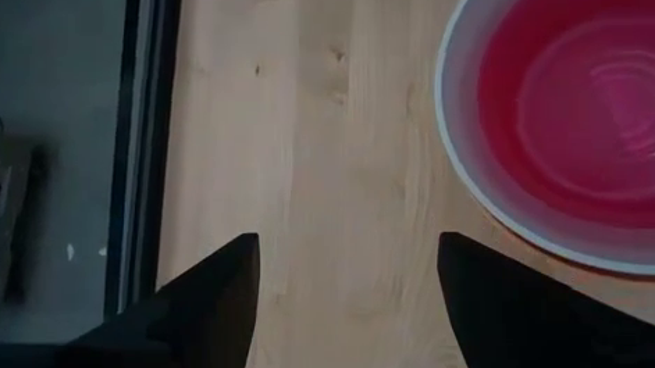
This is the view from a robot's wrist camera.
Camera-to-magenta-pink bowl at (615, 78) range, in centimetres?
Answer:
roughly 22.5 cm
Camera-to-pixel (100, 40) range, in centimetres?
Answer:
roughly 174.0 cm
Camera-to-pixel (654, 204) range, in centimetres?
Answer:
roughly 20.6 cm
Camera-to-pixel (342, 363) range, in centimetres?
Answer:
roughly 30.6 cm
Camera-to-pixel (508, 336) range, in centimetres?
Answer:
roughly 7.8 cm
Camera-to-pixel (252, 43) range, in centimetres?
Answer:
roughly 36.6 cm
